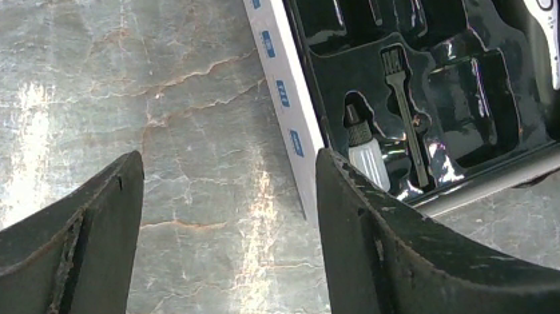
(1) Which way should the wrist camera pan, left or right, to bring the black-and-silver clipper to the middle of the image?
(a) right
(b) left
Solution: a
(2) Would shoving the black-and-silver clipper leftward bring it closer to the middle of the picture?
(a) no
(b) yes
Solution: b
